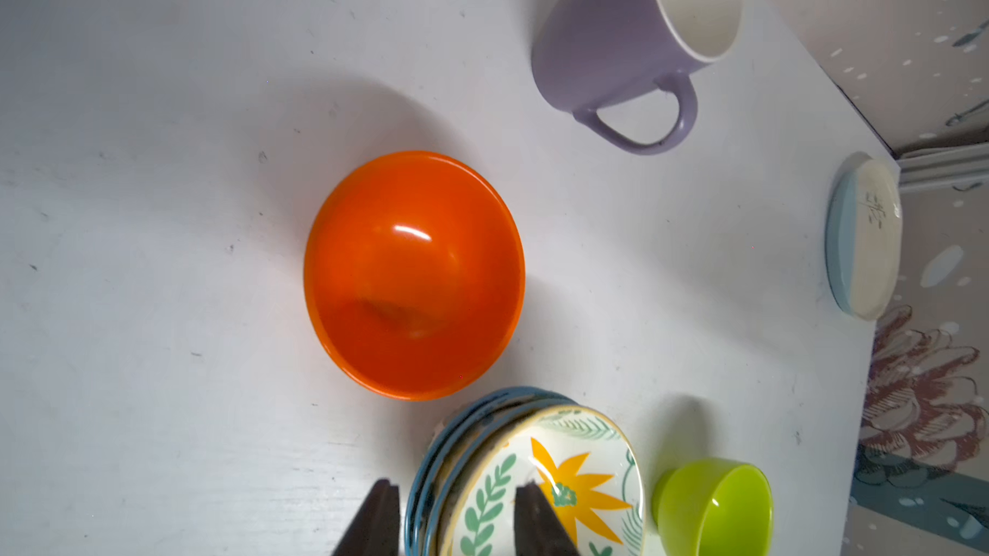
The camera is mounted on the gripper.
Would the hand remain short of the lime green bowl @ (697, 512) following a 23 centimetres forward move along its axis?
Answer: no
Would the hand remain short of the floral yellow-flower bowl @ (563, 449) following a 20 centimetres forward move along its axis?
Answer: no
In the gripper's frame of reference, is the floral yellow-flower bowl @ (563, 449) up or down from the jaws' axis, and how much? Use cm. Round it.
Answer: down: 8 centimetres
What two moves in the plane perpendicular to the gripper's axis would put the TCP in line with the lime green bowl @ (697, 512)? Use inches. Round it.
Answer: right: 7 inches, then down: 7 inches
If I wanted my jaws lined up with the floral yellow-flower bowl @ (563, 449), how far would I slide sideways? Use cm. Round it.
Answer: right: 6 centimetres
